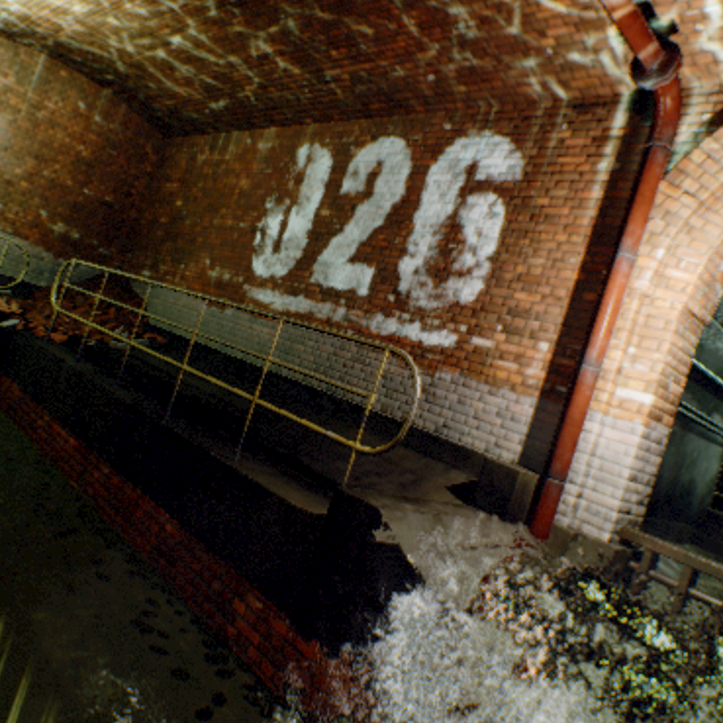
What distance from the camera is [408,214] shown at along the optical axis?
771cm

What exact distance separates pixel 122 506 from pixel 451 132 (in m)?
5.66

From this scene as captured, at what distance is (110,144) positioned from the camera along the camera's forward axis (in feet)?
39.0

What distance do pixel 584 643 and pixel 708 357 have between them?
549 centimetres

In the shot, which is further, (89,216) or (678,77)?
(89,216)

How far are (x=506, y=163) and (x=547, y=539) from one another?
3.93 metres

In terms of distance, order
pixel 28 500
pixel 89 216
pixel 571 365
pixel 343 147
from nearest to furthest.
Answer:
pixel 571 365 < pixel 28 500 < pixel 343 147 < pixel 89 216

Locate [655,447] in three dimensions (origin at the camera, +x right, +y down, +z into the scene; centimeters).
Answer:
(255, 74, 586)

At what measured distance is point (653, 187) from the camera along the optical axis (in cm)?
557

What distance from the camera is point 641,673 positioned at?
428cm

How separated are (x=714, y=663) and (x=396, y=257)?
4.89 metres

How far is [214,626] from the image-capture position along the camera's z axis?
16.3 feet

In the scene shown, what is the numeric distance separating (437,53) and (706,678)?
20.2 feet

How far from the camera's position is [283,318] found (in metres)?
5.35

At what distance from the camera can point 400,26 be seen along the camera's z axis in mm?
6609

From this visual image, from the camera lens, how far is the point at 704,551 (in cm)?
890

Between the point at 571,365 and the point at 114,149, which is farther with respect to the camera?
the point at 114,149

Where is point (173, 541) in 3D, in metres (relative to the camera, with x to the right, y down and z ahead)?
(-1.70, 1.59, 5.56)

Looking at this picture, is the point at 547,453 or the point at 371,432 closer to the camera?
the point at 547,453

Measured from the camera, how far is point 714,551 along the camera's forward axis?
29.8ft

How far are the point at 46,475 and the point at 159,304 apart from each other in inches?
173

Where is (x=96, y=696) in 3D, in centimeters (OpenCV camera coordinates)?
(-247, 309, 577)

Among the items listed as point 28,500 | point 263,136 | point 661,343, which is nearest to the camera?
point 661,343
